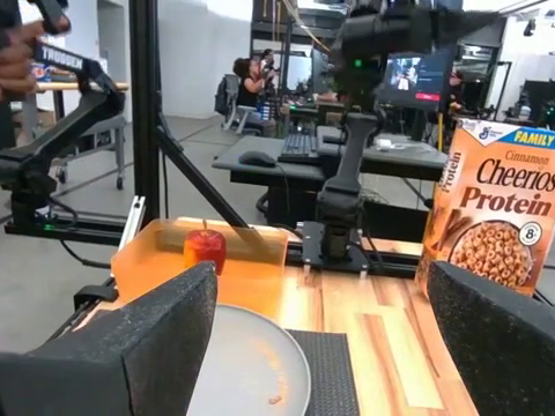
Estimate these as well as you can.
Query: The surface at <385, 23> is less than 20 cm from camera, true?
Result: nope
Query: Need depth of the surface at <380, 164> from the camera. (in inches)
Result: 43.7 in
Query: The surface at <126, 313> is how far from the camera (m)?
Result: 0.072 m
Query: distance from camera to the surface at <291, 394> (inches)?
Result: 16.5 in
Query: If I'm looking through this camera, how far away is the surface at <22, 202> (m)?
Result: 0.726 m
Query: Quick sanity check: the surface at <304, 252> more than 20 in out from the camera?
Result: yep
